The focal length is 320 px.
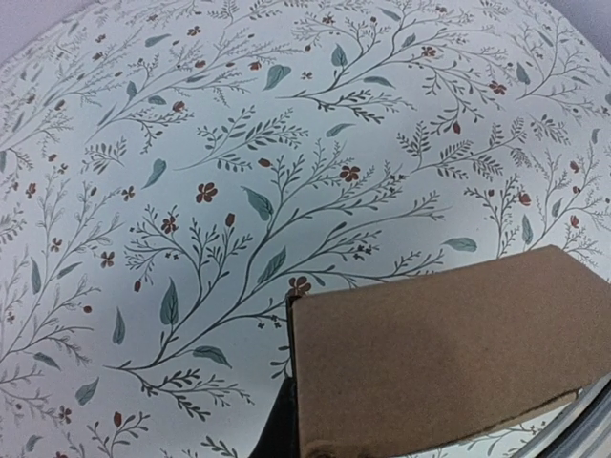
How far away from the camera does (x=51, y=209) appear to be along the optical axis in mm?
234

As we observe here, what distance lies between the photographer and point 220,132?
0.247 meters

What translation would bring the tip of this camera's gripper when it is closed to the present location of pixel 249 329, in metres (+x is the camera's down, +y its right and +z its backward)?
(0.014, -0.034, -0.105)

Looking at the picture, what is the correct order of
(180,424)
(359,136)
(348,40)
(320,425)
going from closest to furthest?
(320,425) < (180,424) < (359,136) < (348,40)

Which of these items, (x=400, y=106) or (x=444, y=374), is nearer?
(x=444, y=374)

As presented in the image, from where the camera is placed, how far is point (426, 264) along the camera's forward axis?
8.09 inches

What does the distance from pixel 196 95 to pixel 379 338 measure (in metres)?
0.253

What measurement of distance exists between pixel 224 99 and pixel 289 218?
0.123m

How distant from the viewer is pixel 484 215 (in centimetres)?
21.4

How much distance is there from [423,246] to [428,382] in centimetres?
14.7

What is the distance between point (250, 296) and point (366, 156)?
0.128 m

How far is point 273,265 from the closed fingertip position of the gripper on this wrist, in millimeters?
122

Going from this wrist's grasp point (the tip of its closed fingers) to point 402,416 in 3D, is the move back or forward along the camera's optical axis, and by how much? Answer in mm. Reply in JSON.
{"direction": "back", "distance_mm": 27}

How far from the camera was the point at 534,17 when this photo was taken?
29.8 centimetres

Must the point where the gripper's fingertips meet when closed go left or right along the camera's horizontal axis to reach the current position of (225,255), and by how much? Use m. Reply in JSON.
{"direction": "left", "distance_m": 0.052}

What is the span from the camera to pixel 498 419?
5.9cm

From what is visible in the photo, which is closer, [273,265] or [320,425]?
[320,425]

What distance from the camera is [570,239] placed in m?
0.204

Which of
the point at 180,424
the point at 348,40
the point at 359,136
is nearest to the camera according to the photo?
the point at 180,424

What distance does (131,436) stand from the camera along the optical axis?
0.173 m

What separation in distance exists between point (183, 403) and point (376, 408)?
0.543 ft

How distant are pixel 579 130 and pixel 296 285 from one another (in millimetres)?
316

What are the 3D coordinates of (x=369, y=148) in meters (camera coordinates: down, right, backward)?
(-0.057, 0.050, -0.235)

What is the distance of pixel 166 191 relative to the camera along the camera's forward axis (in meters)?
0.232

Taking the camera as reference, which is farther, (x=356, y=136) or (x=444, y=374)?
(x=356, y=136)

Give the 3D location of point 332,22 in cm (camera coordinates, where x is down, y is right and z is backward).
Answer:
(-20.6, 3.0, -28.7)

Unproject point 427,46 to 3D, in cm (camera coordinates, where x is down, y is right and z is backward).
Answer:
(-17.6, 12.3, -27.3)
